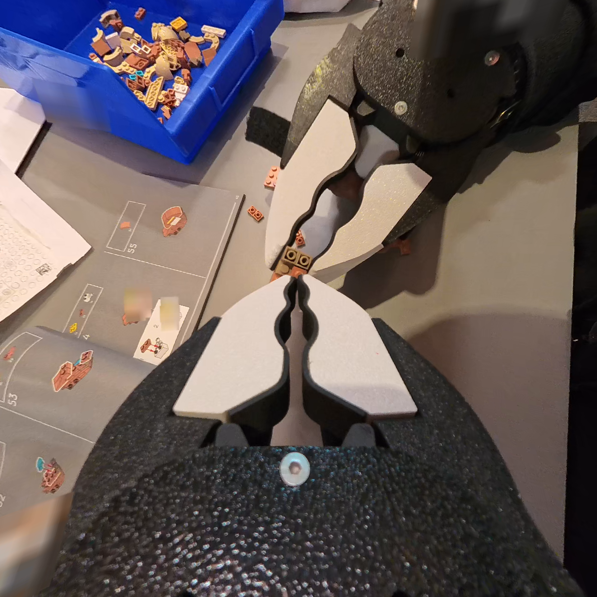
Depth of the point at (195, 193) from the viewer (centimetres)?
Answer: About 25.8 centimetres
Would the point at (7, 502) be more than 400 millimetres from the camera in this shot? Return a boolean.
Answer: False
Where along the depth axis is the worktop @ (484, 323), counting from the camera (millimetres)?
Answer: About 203 millimetres
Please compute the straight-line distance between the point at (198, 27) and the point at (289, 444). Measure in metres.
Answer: About 0.491 metres
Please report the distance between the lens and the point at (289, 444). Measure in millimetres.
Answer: About 196 millimetres
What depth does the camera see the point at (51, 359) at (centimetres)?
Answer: About 19.1 centimetres
